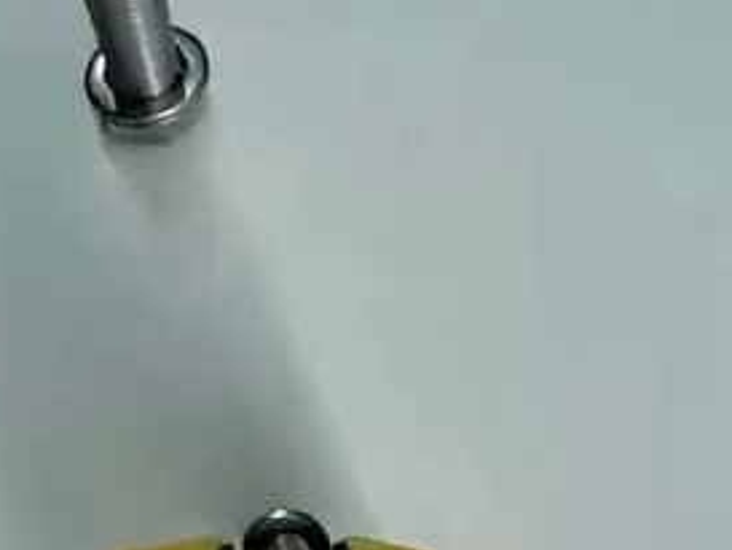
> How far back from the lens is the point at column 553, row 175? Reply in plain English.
The camera is 7.0 inches from the point at column 553, row 175.
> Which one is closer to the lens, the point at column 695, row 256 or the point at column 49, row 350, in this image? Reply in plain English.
It looks like the point at column 49, row 350 is nearer.
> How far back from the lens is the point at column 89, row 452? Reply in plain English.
Roughly 5.0 inches.
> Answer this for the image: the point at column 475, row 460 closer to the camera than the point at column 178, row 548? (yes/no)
No
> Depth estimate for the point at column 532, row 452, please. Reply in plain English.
Maybe 5.8 inches.
